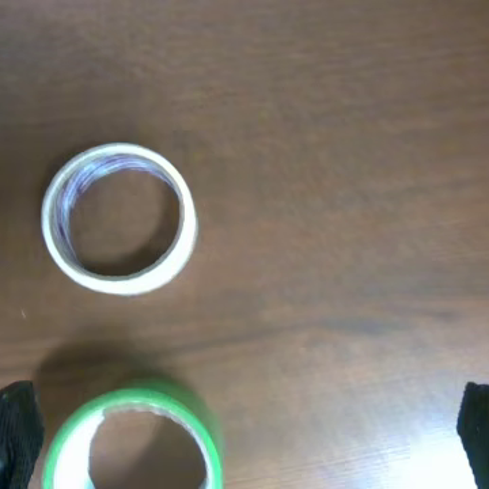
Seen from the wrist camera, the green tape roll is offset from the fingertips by 5.5 centimetres to the left.
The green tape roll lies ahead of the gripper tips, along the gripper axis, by 11.6 centimetres.
